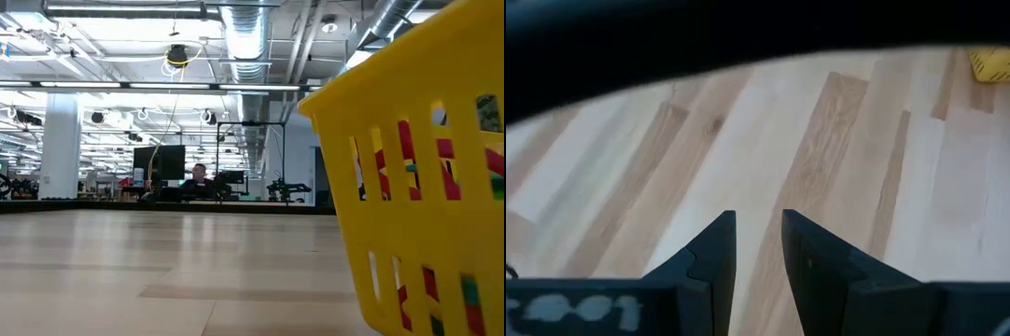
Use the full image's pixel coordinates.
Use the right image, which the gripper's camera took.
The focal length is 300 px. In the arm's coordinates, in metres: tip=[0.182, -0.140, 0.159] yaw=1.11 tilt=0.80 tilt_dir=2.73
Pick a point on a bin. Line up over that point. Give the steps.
Bin: pixel (1002, 64)
Where the gripper would land: (755, 280)
Gap right in the image ≈ 0.260 m
Gap up in the image ≈ 0.206 m
Image right, in the arm's axes = (cos(yaw), sin(yaw)) = (cos(1.11), sin(1.11)) = (0.445, 0.896)
Image up, in the arm's axes = (-sin(yaw), cos(yaw)) = (-0.896, 0.445)
Move = gap right × image right + gap up × image up = 0.260 × (0.445, 0.896) + 0.206 × (-0.896, 0.445) = (-0.069, 0.325) m
New position = tip + move = (0.182, -0.140) + (-0.069, 0.325) = (0.113, 0.185) m
Distance to move = √((-0.069)² + 0.325²) = 0.332 m
Lined up before moving (within 0.02 m)? 0.332 ≥ 0.02, so no
